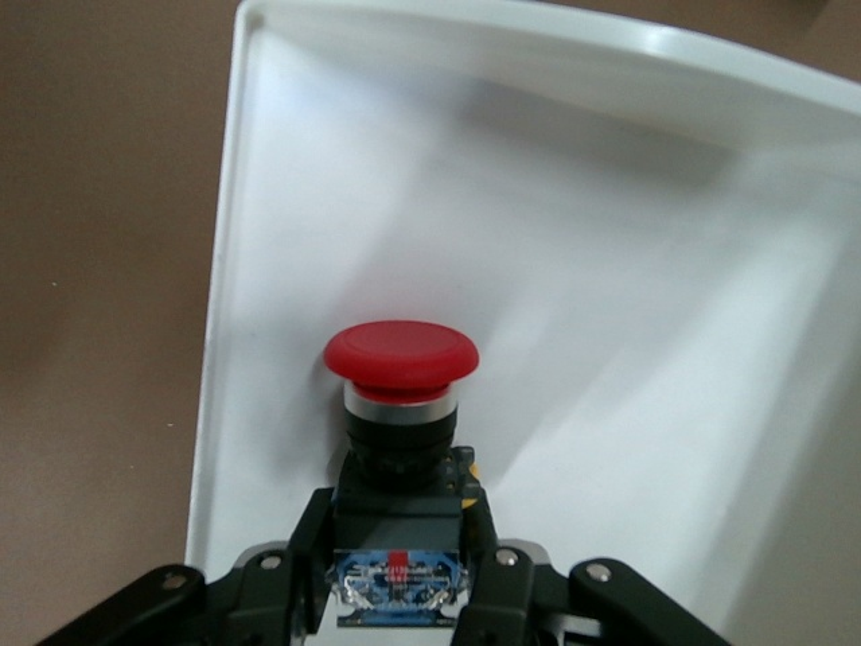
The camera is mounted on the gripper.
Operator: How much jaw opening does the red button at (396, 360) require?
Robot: 3.9 cm
